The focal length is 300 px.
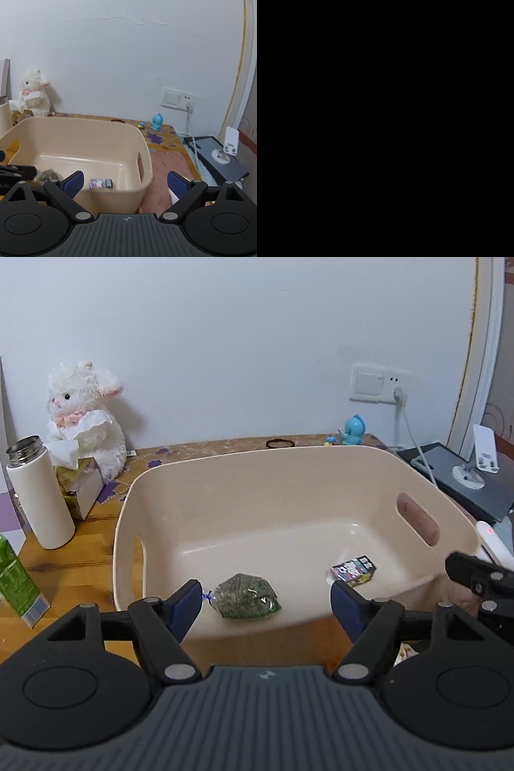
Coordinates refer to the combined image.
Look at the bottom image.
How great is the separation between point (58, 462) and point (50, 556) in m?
0.147

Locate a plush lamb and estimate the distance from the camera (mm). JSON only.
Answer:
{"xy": [85, 415], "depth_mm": 423}

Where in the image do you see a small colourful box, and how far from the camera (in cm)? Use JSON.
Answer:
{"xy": [354, 570], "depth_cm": 30.2}

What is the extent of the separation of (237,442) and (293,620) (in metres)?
0.523

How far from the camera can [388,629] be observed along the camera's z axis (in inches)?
3.01

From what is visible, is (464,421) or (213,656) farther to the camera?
(464,421)

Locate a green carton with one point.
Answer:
[6,573]

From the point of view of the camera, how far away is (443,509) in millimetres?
257

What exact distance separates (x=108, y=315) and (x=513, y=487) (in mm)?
1077

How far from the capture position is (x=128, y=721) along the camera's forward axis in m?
0.042

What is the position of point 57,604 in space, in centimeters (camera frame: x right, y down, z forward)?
(-23.8, 10.8, 28.1)

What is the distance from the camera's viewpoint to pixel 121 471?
20.31 inches

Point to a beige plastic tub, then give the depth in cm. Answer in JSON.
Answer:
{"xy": [227, 478], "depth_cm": 32.4}

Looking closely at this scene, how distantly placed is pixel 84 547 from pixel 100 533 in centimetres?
3.3

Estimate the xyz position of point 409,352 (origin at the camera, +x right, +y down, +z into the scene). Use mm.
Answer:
(377, -406, 586)

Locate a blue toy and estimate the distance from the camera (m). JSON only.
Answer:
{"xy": [354, 429], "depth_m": 0.596}

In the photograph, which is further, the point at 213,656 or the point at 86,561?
the point at 86,561

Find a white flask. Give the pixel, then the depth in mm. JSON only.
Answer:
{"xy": [40, 494], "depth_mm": 306}

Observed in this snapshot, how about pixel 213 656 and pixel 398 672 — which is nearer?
pixel 398 672

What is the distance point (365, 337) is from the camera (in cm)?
54.8

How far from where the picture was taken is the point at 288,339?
1.736ft

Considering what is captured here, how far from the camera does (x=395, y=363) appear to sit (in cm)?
60.0

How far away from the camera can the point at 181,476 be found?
305 mm
